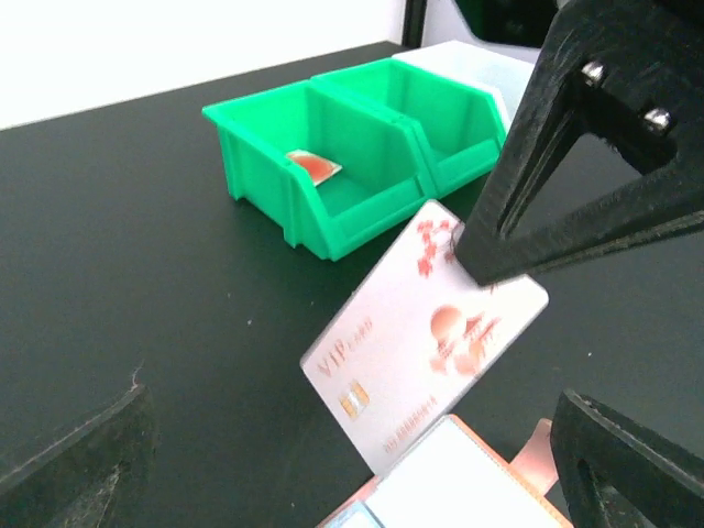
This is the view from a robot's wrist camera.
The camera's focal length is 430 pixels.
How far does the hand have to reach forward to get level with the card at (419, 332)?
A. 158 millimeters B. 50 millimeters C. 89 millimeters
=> B
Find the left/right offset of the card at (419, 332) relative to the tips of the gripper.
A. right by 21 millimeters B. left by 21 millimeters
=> A
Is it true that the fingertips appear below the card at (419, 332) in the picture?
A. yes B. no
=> A
